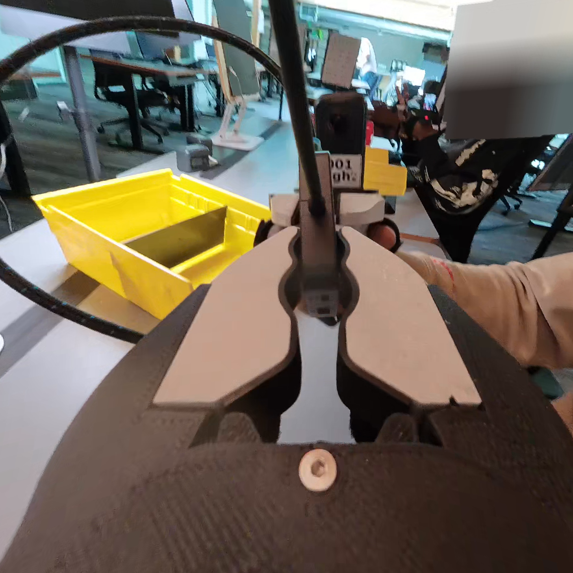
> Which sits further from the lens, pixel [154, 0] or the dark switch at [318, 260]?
My answer is pixel [154, 0].
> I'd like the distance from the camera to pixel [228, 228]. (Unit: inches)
The camera is 21.9 in from pixel [228, 228].
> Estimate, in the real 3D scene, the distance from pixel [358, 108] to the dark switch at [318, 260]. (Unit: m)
roughly 0.194 m
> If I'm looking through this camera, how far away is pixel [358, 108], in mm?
Depth: 242 mm.
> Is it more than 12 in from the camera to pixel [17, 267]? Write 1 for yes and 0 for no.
1
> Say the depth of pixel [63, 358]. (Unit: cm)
Roughly 37.8 cm.
